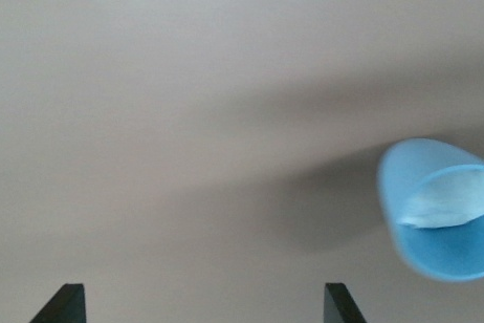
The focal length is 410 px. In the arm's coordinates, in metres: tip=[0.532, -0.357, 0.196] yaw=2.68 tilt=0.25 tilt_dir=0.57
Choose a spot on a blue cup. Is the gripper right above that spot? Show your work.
Blue cup: at (466, 252)
Spot straight below the gripper: (249, 140)
Offset right in the image ≈ 0.158 m
Offset up in the image ≈ -0.055 m
Image right, in the arm's axes = (cos(yaw), sin(yaw)) = (cos(2.68), sin(2.68)) = (-0.895, 0.445)
Image up, in the arm's axes = (-sin(yaw), cos(yaw)) = (-0.445, -0.895)
Move = offset right * image right + offset up * image up = 0.158 * (-0.895, 0.445) + (-0.055) * (-0.445, -0.895) = (-0.117, 0.120) m
New position = tip + move = (0.532, -0.357) + (-0.117, 0.120) = (0.415, -0.237) m
Length of the move = sqrt((-0.117)^2 + 0.120^2) = 0.168 m
Lined up (within 0.02 m)? 0.168 >= 0.02, so no
